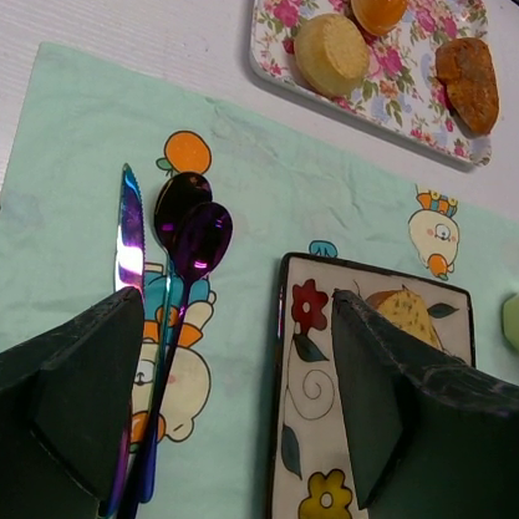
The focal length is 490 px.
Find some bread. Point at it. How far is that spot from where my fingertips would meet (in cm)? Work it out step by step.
Where the fingertips would meet: at (235, 299), depth ≈ 14.9 cm
Bread: at (466, 71), depth ≈ 49.7 cm
Forward = object depth - fingertip depth = 49.7 - 14.9 = 34.8 cm
Right of the fingertips ≈ 22.3 cm
Down from the fingertips ≈ -19.4 cm
Total distance = √(forward² + right² + down²) = √(34.8² + 22.3² + (-19.4)²) = 45.7 cm
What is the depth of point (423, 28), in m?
0.512
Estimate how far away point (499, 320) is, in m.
0.498
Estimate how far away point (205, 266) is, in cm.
32.2
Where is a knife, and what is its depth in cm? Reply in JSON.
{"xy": [131, 209], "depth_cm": 32.0}
